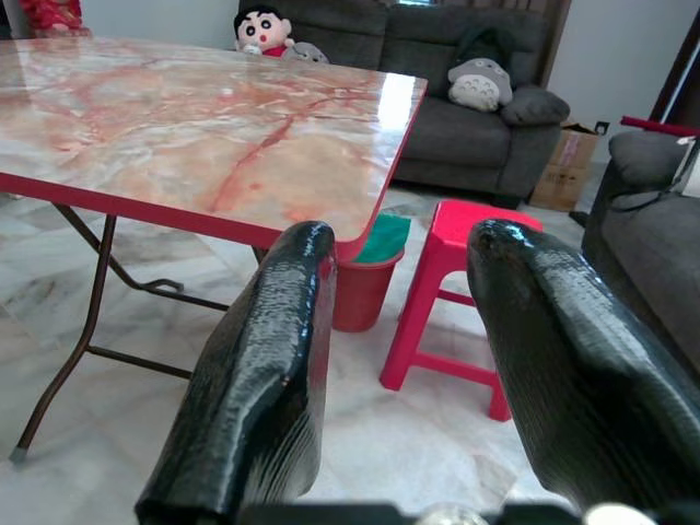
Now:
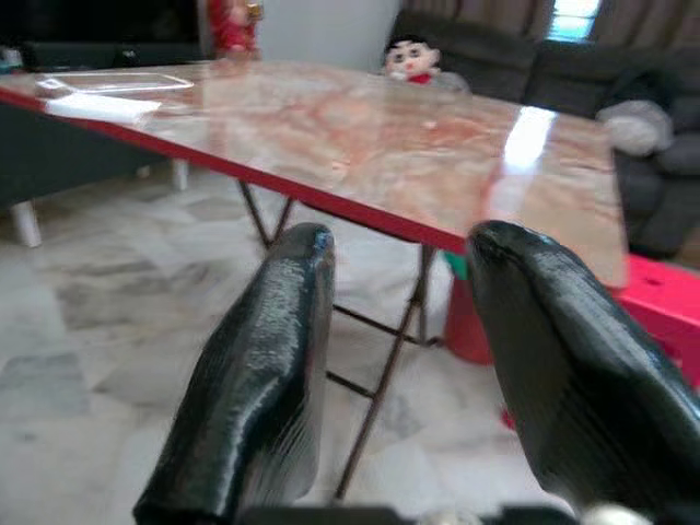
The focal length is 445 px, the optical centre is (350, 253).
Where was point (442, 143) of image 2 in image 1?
[228, 111]
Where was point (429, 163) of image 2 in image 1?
[195, 133]
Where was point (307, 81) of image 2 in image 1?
[103, 58]
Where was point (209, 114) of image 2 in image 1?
out of view
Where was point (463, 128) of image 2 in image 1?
[265, 93]
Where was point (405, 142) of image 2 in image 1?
[182, 114]
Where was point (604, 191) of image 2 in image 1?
[387, 144]
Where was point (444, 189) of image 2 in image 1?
[196, 160]
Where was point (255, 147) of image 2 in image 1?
out of view
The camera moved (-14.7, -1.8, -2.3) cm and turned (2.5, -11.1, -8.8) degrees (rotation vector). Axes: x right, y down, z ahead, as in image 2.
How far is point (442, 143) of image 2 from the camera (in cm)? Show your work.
In image 1: (228, 111)
Lens distortion: small
Without the rotation = (228, 111) rotated by (-2.5, 11.1, 8.8) degrees = (338, 126)
Parallax in x = 338 − 442 = -104 px
Pixels from centre = 338 − 350 = -12 px
Depth = (focal length × move right − pixels from centre × move ahead) ÷ parallax = (445 × (-14.7) − (-12) × (-2.3)) ÷ (-104) = (-6541.5 − 27.6) ÷ (-104) = -6569.1 ÷ (-104) = 63.2 cm
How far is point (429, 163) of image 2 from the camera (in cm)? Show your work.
In image 1: (195, 133)
Lens distortion: small
Without the rotation = (195, 133) rotated by (-2.5, 11.1, 8.8) degrees = (305, 144)
Parallax in x = 305 − 429 = -124 px
Pixels from centre = 305 − 350 = -45 px
Depth = (focal length × move right − pixels from centre × move ahead) ÷ parallax = (445 × (-14.7) − (-45) × (-2.3)) ÷ (-124) = (-6541.5 − 103.5) ÷ (-124) = -6645 ÷ (-124) = 53.6 cm
